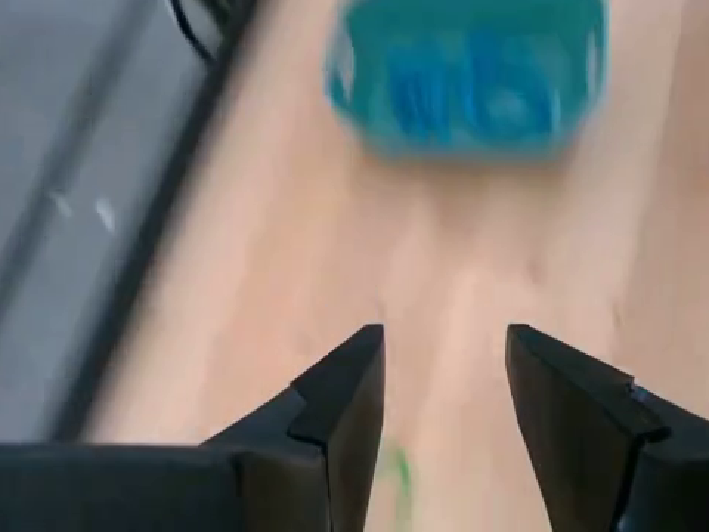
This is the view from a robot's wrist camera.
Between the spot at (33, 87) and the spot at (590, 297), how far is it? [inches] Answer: Estimated: 75.1 in.
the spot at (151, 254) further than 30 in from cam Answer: Nope.
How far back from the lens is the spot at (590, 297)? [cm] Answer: Maybe 26.4 cm.
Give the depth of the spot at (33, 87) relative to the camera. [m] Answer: That's 1.651 m.
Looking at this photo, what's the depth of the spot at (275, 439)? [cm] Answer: 5.9 cm from the camera.
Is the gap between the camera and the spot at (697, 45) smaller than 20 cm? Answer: Nope.
